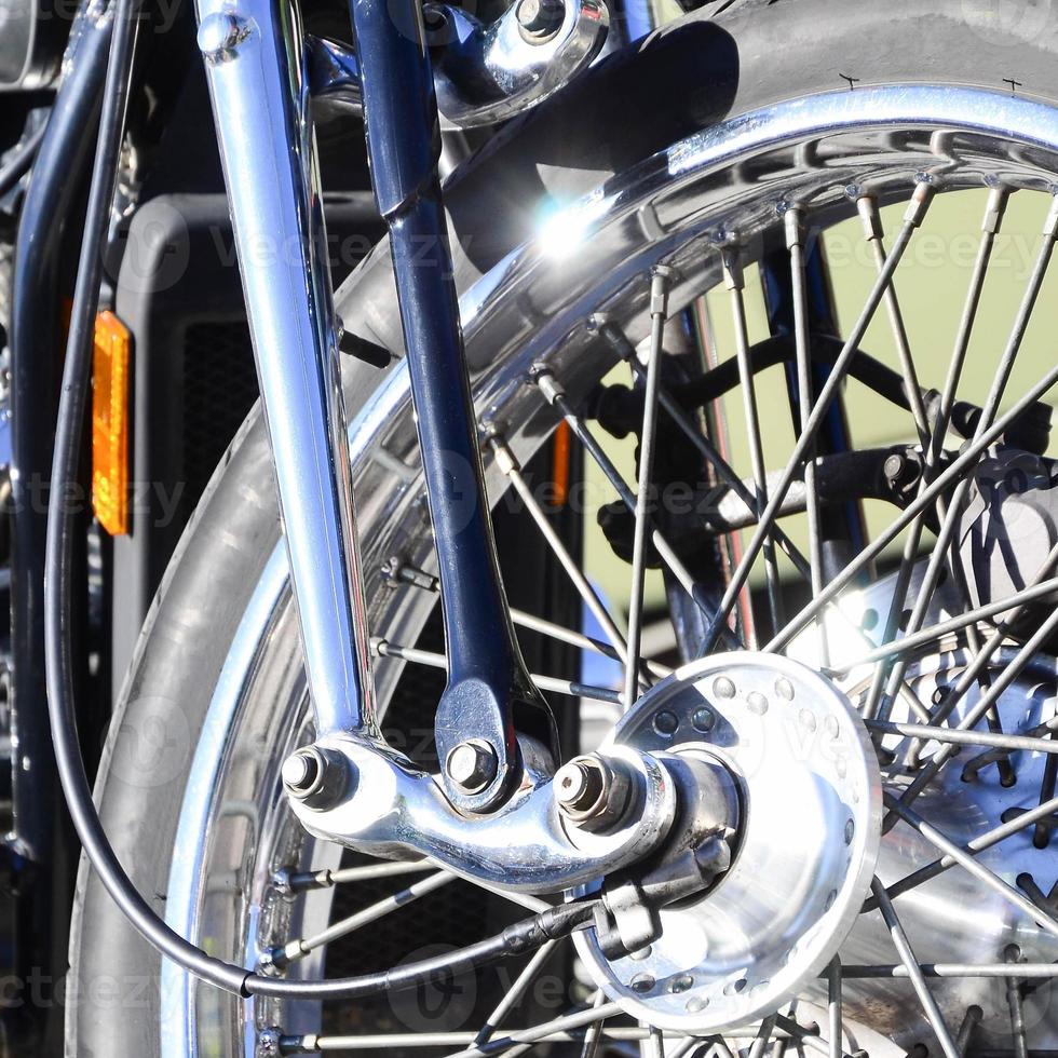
Prompt: Which of the hex bolt near (x=592, y=791) or the surface at (x=614, y=206) is the shorter distance from the camera? Answer in a sentence.
Response: The closer one is the hex bolt near (x=592, y=791).

Prompt: 2000 mm — is the wire spoke near (x=822, y=403) closer than that to the camera? Return a boolean.
Response: True

Prompt: please estimate depth for the surface at (x=366, y=450)
Tell me briefly.
Response: Roughly 954 mm from the viewpoint.

Prompt: How far does the surface at (x=802, y=695) lie from the point of view of this shot? Answer in a sentence.
Response: It's about 783 mm away.

Prompt: How far away does the surface at (x=1055, y=497) sit from the point where this was shot? Tell me briefly.
Response: Maybe 869 mm.

Prompt: What's the distance between the hex bolt near (x=592, y=791) and the surface at (x=802, y=695)? Tell me briefly.
Response: Around 94 mm, point to point.

Prompt: Distance, the wire spoke near (x=822, y=403) to the surface at (x=1055, y=497)? Tell me briefly.
Response: 102 mm or so.

